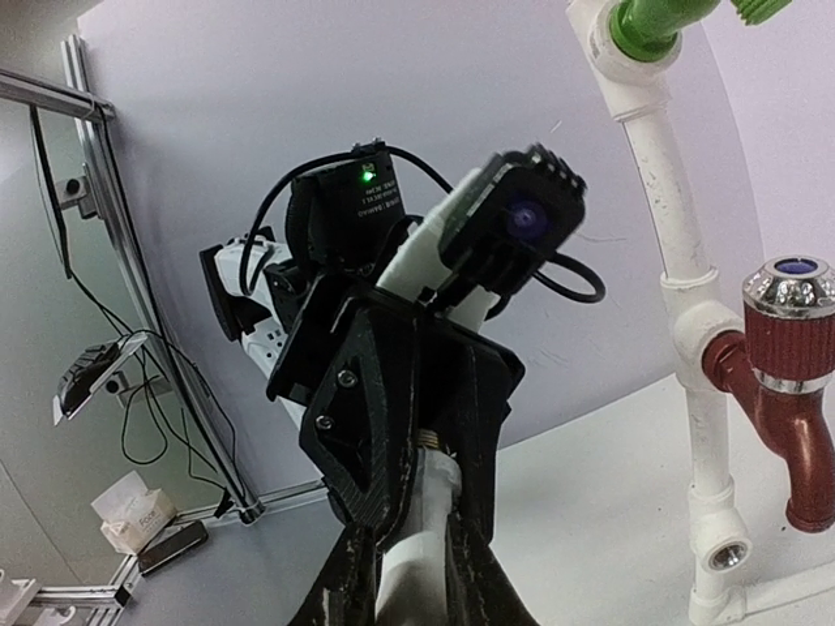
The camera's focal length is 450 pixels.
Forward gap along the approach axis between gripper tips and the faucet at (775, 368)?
1.1 in
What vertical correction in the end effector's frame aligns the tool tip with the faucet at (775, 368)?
up: 1.0 in
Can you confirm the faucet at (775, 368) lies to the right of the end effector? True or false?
true
